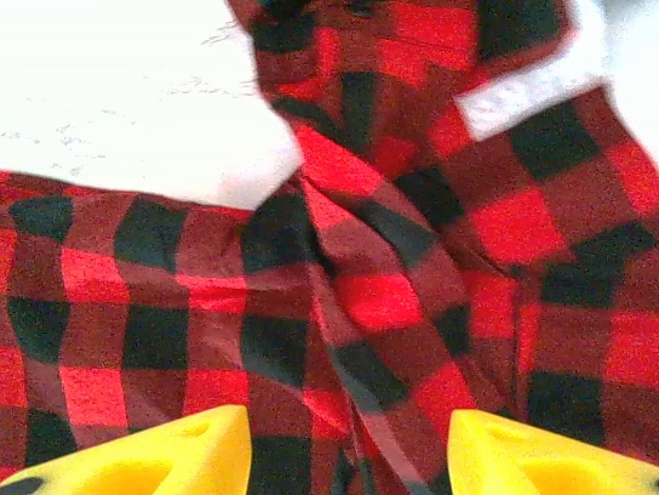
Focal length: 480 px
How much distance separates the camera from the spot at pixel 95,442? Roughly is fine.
31 centimetres

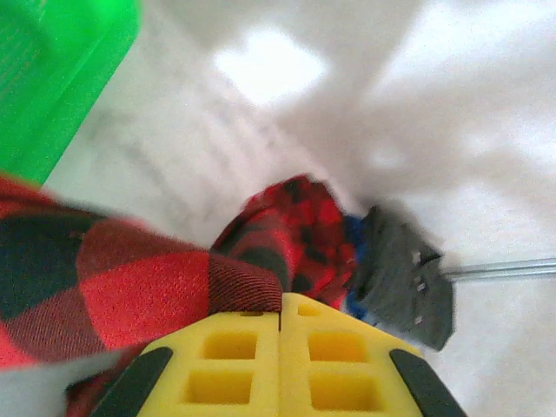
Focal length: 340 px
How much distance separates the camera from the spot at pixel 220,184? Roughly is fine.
45 centimetres

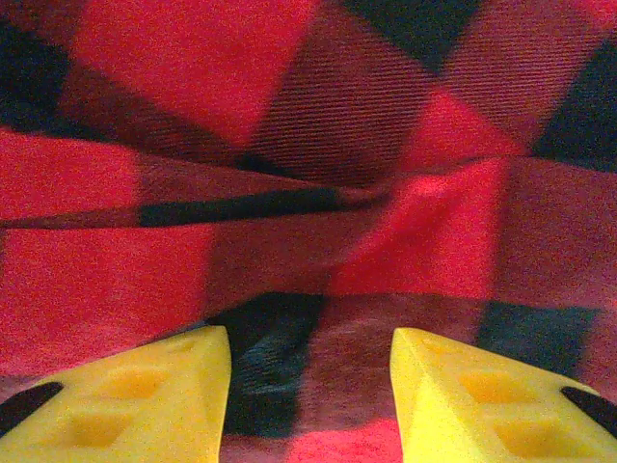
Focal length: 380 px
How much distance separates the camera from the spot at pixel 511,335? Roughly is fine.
10 centimetres

